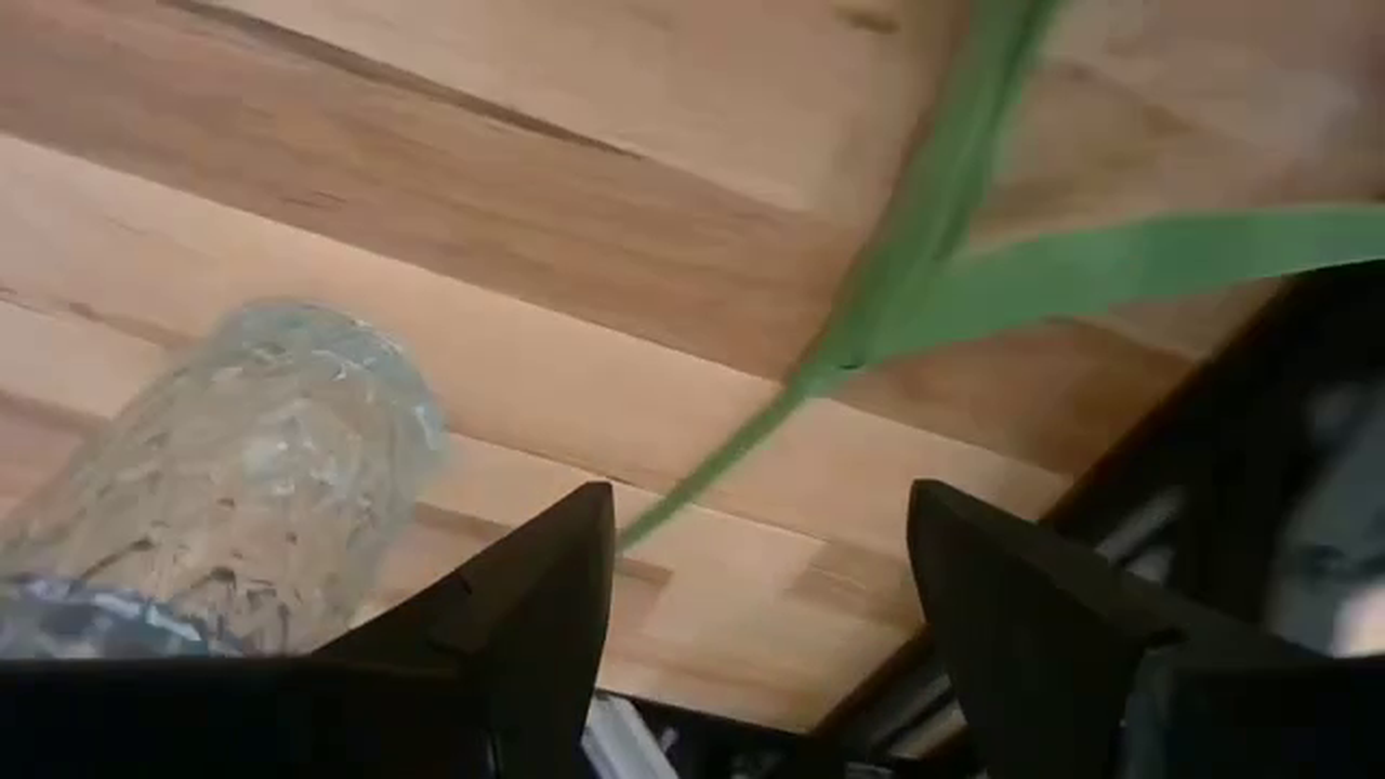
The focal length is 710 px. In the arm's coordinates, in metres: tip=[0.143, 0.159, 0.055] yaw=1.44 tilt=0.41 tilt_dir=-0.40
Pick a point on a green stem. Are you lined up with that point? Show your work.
Green stem: pixel (909, 258)
Spot straight below the gripper: (788, 265)
Offset right in the image: about 0.027 m
Offset up in the image: about 0.006 m
Image right, in the arm's axes = (cos(yaw), sin(yaw)) = (cos(1.44), sin(1.44)) = (0.130, 0.991)
Image up, in the arm's axes = (-sin(yaw), cos(yaw)) = (-0.991, 0.130)
Move = offset right * image right + offset up * image up = 0.027 * (0.130, 0.991) + 0.006 * (-0.991, 0.130) = (-0.002, 0.028) m
Goal = tip + move = (0.143, 0.159) + (-0.002, 0.028) = (0.141, 0.187) m
Length of the move = sqrt((-0.002)^2 + 0.028^2) = 0.028 m
Lined up (within 0.02 m)? 0.028 >= 0.02, so no
